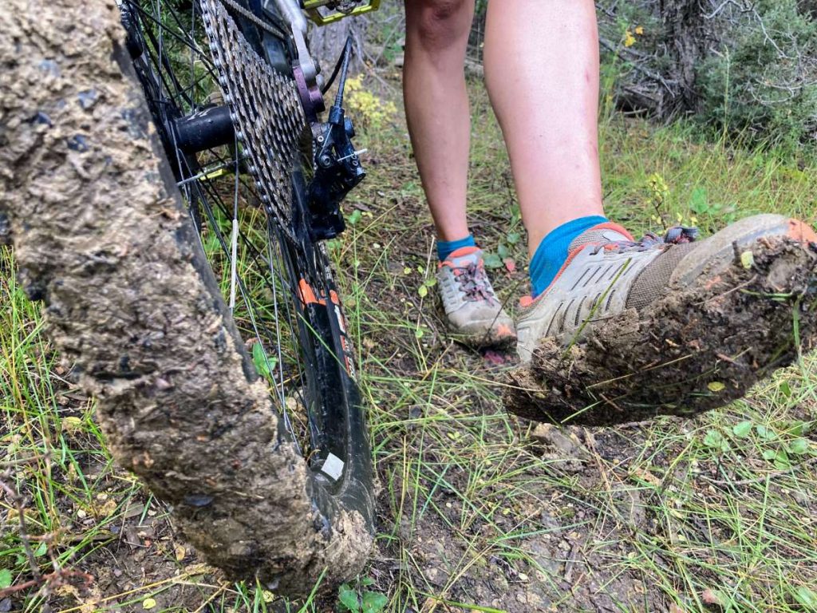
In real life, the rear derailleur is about 0.18 m long.
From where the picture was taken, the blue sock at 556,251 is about 0.71 m away.
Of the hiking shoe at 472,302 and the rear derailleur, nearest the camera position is the rear derailleur.
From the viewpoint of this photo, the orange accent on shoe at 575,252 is 0.68 m away.
